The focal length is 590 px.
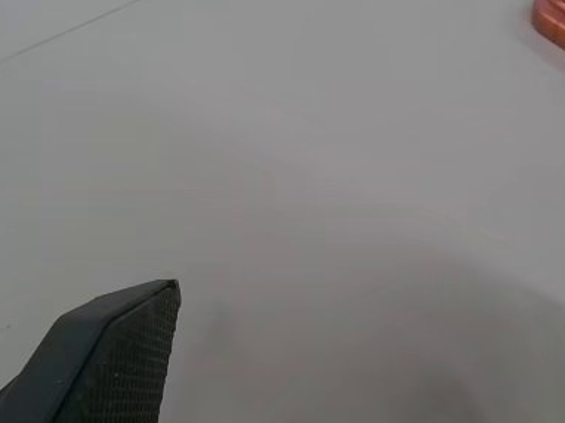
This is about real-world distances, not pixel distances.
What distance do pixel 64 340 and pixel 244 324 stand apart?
55 mm

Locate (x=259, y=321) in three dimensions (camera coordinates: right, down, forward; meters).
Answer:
(-0.005, 0.023, 0.124)

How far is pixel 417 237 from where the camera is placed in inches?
5.35

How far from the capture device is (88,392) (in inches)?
2.57

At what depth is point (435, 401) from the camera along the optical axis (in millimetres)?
108

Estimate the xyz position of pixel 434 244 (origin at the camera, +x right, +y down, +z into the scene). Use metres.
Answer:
(0.035, 0.008, 0.133)

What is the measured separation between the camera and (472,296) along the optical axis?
0.12 meters

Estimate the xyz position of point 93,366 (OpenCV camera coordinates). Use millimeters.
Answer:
(-22, 18, 68)

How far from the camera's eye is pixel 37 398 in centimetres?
6.3

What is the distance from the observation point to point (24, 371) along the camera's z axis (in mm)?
67

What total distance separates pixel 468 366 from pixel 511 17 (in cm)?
13.7

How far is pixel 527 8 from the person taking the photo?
200 millimetres

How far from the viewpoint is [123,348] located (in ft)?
0.25

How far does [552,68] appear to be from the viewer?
0.18m

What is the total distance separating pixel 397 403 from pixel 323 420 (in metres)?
0.01
